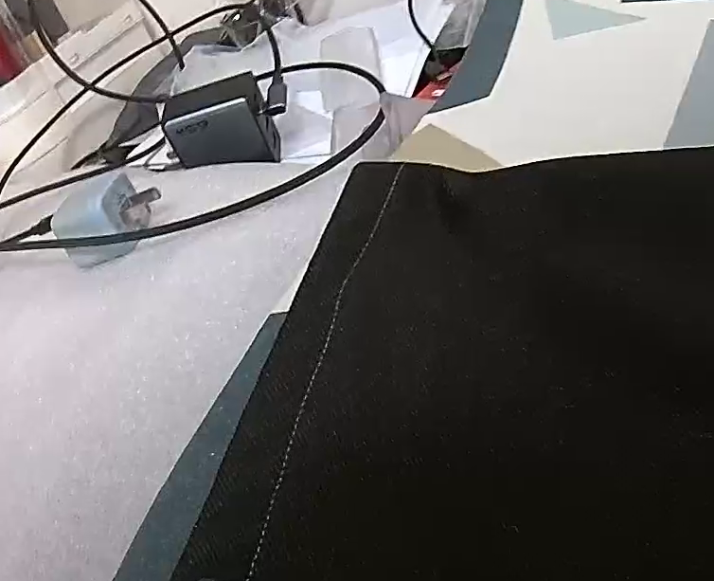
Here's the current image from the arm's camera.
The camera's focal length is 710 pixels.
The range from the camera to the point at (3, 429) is 25 centimetres.
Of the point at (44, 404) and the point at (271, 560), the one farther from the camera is the point at (44, 404).
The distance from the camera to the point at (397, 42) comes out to 44 centimetres.
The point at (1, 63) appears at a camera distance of 51 centimetres.
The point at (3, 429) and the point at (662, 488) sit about 23 centimetres from each other.
